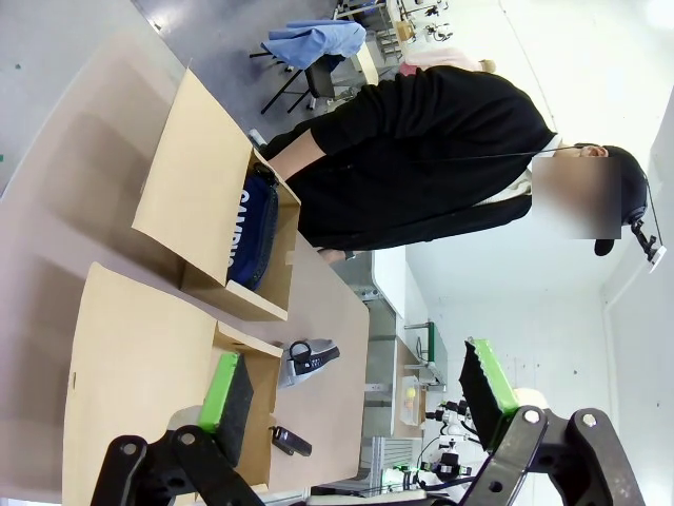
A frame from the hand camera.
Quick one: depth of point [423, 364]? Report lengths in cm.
232.2 centimetres
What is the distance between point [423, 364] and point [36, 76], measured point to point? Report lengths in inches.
98.3 inches
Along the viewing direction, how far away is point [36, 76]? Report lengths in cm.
92.1 centimetres
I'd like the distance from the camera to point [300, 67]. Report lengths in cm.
222.6 centimetres
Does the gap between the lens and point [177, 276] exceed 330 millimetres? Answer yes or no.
yes
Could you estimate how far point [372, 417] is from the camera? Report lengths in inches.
83.1 inches
